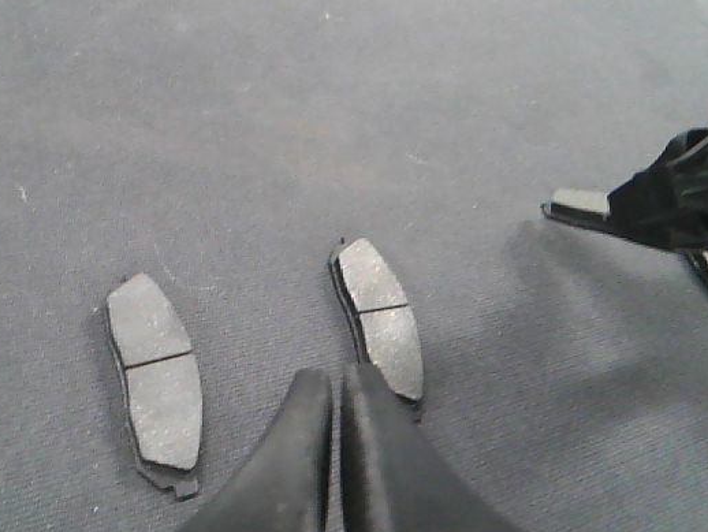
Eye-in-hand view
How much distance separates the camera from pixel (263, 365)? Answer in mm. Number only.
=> 348
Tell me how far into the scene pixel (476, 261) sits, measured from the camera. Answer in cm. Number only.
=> 43.1
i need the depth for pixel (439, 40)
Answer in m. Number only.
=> 0.554
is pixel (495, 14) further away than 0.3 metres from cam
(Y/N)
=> Y.
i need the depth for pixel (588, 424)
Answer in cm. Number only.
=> 39.2
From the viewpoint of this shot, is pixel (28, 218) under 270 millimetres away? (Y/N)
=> N.
